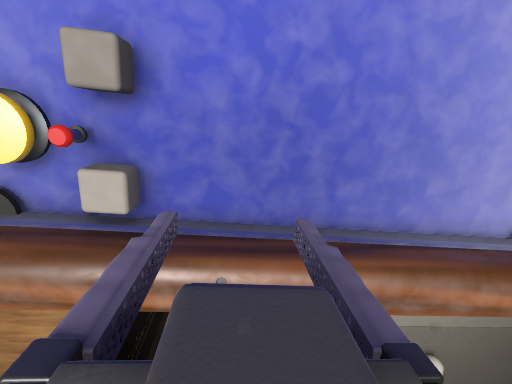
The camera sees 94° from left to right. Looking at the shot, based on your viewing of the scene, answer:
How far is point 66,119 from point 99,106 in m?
0.056

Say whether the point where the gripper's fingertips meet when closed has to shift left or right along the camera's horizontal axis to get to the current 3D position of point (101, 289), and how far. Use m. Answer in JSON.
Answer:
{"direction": "left", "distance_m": 0.042}

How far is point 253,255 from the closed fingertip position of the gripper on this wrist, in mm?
216

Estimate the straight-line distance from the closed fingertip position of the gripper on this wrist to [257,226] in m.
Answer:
0.276

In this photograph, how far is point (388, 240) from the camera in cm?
44.3

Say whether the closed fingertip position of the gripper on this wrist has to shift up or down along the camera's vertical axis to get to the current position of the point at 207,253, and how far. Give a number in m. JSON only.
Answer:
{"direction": "down", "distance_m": 0.070}

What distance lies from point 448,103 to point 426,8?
0.154 m

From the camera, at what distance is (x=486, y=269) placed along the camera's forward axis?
40.3 cm

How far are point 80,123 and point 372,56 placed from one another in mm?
474

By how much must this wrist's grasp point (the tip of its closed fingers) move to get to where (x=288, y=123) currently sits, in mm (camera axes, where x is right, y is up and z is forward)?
(68, 139, 234)

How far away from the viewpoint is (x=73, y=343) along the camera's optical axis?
0.063 meters

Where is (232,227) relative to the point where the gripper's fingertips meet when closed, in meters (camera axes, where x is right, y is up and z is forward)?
(-0.029, -0.040, 0.259)

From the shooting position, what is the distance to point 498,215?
49.1cm

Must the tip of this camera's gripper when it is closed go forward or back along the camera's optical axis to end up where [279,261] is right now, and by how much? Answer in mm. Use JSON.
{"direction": "forward", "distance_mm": 198}

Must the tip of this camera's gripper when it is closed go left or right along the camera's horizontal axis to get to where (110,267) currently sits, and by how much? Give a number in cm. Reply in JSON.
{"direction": "left", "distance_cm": 4.6}

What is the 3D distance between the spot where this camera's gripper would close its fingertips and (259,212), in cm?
28.0

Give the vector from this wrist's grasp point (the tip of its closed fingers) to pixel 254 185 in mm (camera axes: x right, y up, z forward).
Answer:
(10, 35, 262)

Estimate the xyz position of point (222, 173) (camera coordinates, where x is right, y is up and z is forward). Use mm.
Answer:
(-59, 32, 418)

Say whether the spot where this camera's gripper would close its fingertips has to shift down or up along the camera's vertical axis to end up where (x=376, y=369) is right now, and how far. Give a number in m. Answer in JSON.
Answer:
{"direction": "down", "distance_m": 0.018}

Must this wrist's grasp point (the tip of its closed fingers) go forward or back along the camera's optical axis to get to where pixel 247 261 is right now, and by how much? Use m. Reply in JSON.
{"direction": "forward", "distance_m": 0.192}
